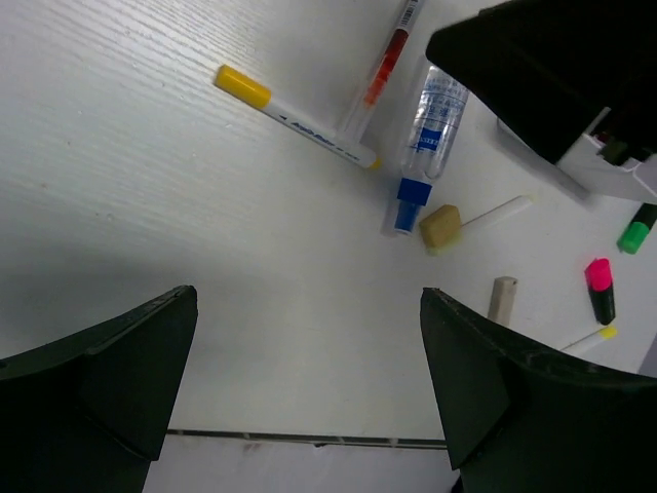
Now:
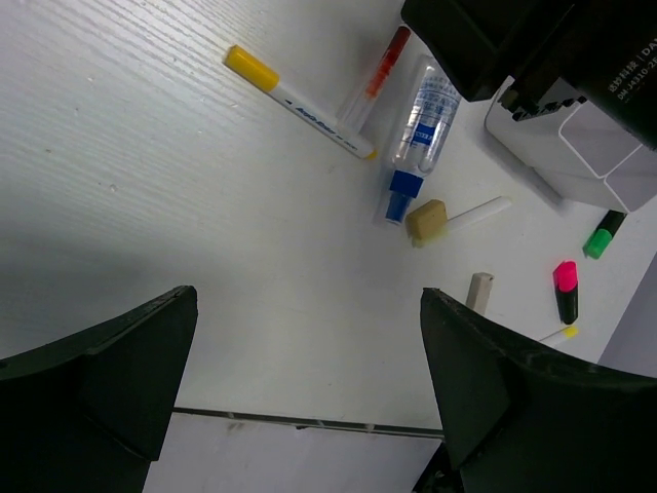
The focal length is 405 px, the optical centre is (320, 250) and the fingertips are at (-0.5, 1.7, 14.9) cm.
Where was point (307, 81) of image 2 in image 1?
[301, 95]
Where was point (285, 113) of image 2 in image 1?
[281, 128]
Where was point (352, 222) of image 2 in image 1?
[360, 234]
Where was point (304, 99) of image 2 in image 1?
[299, 113]
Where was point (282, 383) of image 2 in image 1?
[298, 401]
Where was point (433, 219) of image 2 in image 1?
[447, 225]
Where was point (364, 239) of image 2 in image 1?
[374, 251]
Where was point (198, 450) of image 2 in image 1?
[215, 472]
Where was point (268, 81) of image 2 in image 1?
[260, 98]
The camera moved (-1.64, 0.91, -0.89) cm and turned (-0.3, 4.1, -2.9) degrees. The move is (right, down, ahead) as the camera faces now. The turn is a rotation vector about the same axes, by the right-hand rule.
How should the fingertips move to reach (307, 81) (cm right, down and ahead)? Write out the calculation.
Match in image 1: (301, 95)
Lens distortion: small
Corrected for the turn = (301, 95) rotated by (0.3, -4.1, 2.9) degrees = (280, 90)
Disparity in x = 280 - 307 = -27 px
Pixels from centre = 280 - 320 = -40 px
Depth = (focal length · move right - pixels from centre · move ahead) / disparity = (405 · (-1.64) - (-40) · (-0.89)) / (-27) = (-664.2 - 35.6) / (-27) = -699.8 / (-27) = 25.9 cm
Right of the camera = (x - centre x) · depth / focal length = (307 - 320) · 25.9 / 405 = -0.8 cm
Down from the camera = (y - centre y) · depth / focal length = (81 - 250) · 25.9 / 405 = -10.8 cm
Offset = (right, down, depth) - fingertips = (-0.8, -10.8, 25.9) - (-0.5, 1.7, 14.9) = (-0.3, -12.5, 11.0) cm
If I closed now, would that point be between the fingertips? no
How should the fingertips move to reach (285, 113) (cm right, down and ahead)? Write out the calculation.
Match in image 1: (281, 128)
Lens distortion: small
Corrected for the turn = (281, 128) rotated by (0.3, -4.1, 2.9) degrees = (258, 122)
Disparity in x = 258 - 285 = -27 px
Pixels from centre = 258 - 320 = -62 px
Depth = (focal length · move right - pixels from centre · move ahead) / disparity = (405 · (-1.64) - (-62) · (-0.89)) / (-27) = (-664.2 - 55.18) / (-27) = -719.38 / (-27) = 26.6 cm
Right of the camera = (x - centre x) · depth / focal length = (285 - 320) · 26.6 / 405 = -2.3 cm
Down from the camera = (y - centre y) · depth / focal length = (113 - 250) · 26.6 / 405 = -9.0 cm
Offset = (right, down, depth) - fingertips = (-2.3, -9.0, 26.6) - (-0.5, 1.7, 14.9) = (-1.8, -10.7, 11.7) cm
If I closed now, would that point be between the fingertips? no
